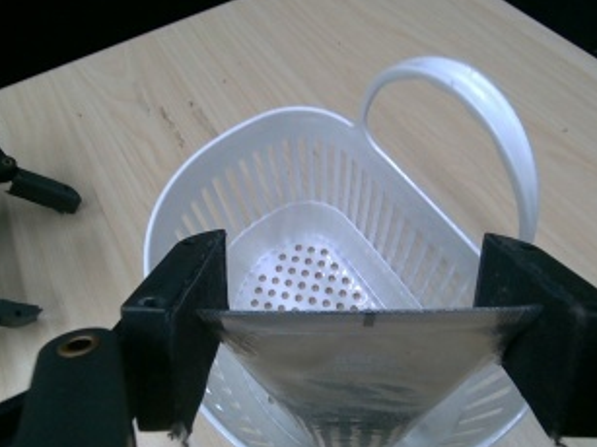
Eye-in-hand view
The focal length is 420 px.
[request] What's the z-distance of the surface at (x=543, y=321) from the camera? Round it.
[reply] Approximately 0.07 m.
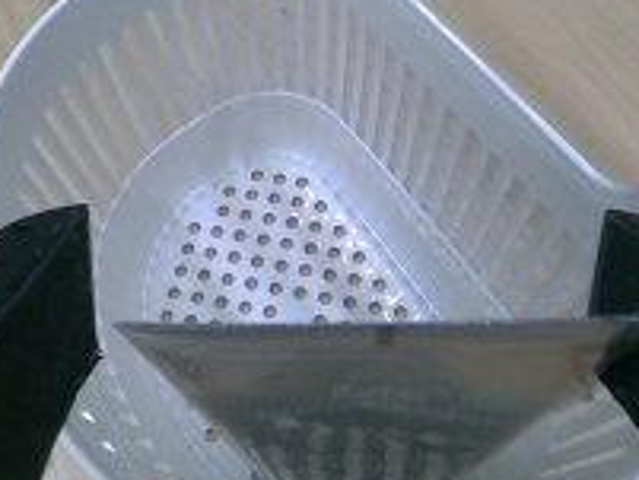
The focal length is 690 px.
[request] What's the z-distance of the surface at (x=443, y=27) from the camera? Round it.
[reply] Approximately 0.16 m.
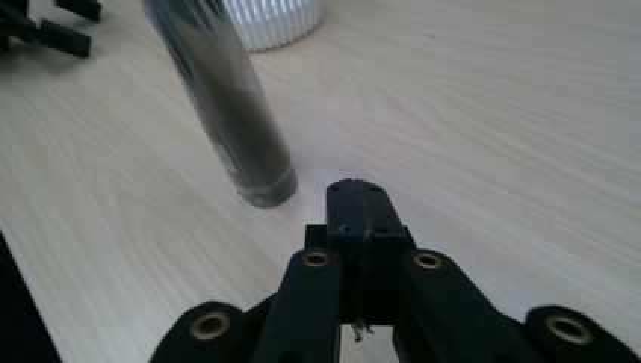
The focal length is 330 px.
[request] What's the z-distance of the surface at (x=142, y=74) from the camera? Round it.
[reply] Approximately 0.31 m.
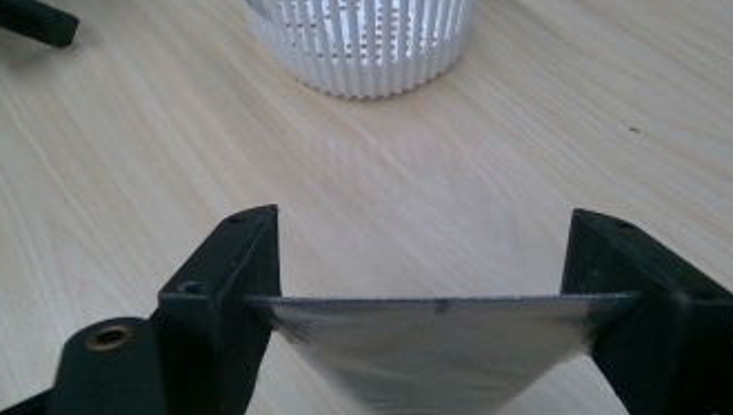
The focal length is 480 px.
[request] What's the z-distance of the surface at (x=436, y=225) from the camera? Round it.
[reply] Approximately 0.24 m.
